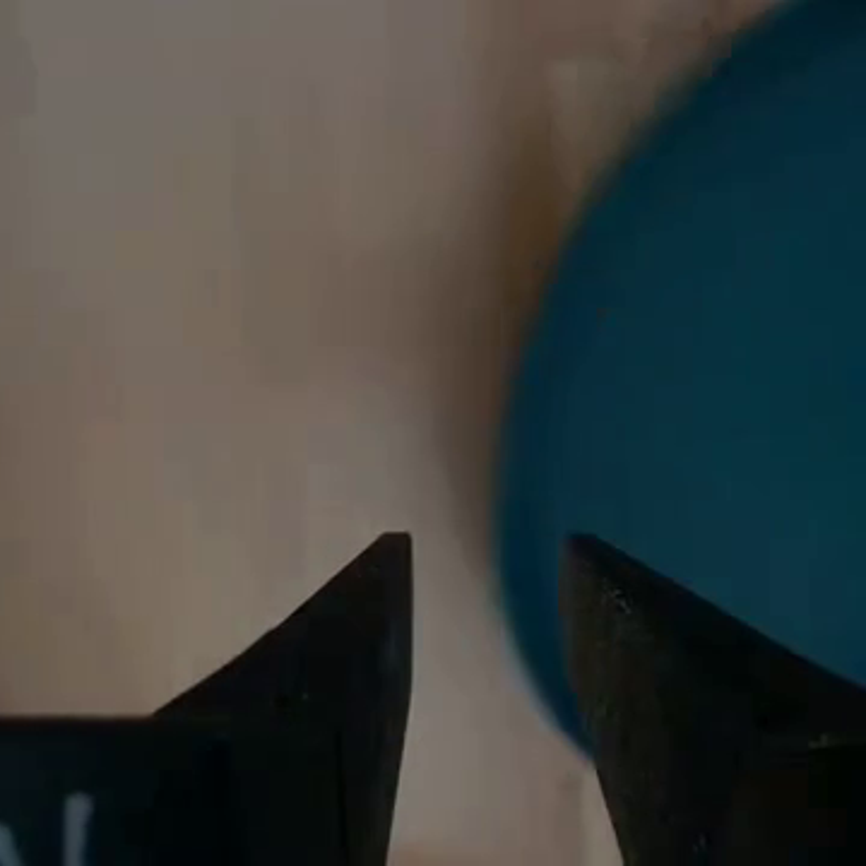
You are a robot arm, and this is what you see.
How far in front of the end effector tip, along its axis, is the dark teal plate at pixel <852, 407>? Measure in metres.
0.075 m
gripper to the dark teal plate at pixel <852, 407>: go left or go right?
Right
